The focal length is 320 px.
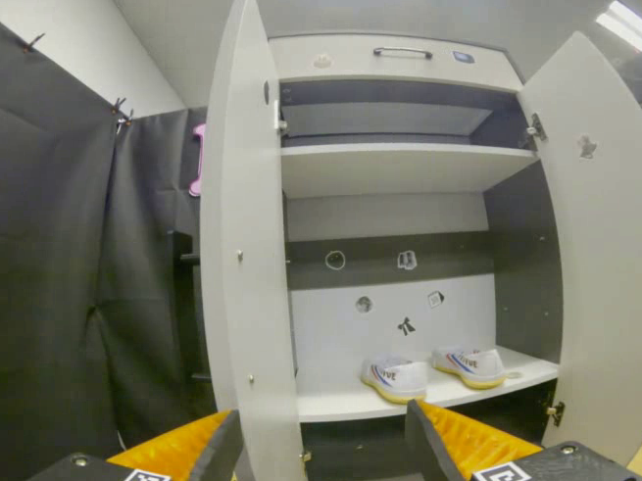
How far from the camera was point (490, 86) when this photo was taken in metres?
0.52

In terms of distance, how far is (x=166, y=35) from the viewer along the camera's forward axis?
6.131ft

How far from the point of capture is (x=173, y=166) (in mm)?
1116

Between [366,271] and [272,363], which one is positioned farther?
[366,271]

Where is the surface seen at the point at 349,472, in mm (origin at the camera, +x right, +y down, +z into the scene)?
(62, 562, 493)

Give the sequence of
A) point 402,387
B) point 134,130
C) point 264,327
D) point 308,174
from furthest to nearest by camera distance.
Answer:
point 134,130, point 308,174, point 402,387, point 264,327

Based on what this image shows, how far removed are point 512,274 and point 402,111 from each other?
507 mm

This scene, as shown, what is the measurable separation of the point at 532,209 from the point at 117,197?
4.479 feet

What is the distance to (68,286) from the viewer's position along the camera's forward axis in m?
0.75

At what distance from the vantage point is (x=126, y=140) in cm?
112.8

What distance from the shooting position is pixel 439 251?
0.75 metres

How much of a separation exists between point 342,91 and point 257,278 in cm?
49.5

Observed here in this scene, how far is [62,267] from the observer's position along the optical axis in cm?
74.5

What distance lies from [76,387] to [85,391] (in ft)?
0.13

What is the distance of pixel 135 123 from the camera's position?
115.2 centimetres

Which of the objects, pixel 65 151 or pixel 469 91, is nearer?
pixel 469 91

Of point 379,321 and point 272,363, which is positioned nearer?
point 272,363

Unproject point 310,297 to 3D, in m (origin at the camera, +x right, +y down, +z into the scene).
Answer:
(-0.026, 0.156, 0.747)

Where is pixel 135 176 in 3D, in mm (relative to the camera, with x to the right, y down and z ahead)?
(-749, -301, 1089)

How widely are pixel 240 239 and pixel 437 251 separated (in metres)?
0.63

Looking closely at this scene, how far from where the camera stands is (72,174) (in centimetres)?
83.3

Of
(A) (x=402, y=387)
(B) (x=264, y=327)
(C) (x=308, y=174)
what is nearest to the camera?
(B) (x=264, y=327)

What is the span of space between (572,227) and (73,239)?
1339 millimetres
